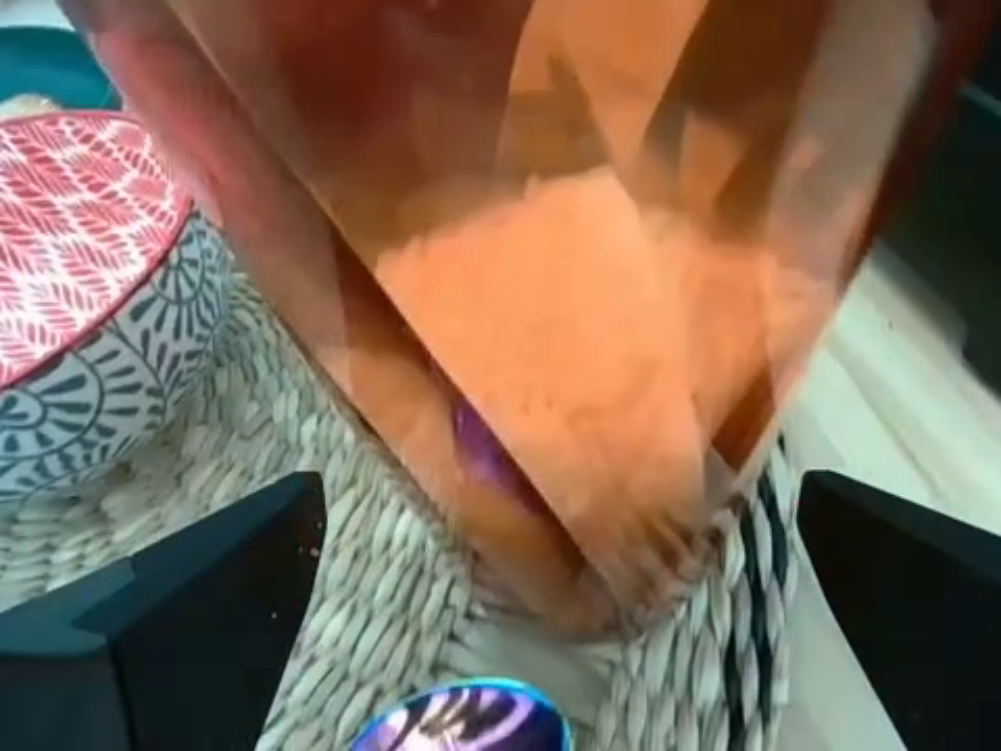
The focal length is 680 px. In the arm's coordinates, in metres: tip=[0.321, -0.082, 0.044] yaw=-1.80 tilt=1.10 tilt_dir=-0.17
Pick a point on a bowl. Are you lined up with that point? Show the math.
Bowl: pixel (36, 253)
Where the gripper would land, going straight down: (584, 621)
Offset right in the picture ~ -0.159 m
Offset up in the picture ~ 0.107 m
Picture right, in the arm's axes = (cos(yaw), sin(yaw)) = (cos(-1.80), sin(-1.80)) = (-0.227, -0.974)
Picture up, in the arm's axes = (-sin(yaw), cos(yaw)) = (0.974, -0.227)
Move = offset right * picture right + offset up * picture up = -0.159 * (-0.227, -0.974) + 0.107 * (0.974, -0.227) = (0.140, 0.131) m
Goal = tip + move = (0.321, -0.082) + (0.140, 0.131) = (0.461, 0.049) m
Length of the move = sqrt(0.140**2 + 0.131**2) = 0.192 m
Lined up (within 0.02 m)? 0.192 >= 0.02, so no
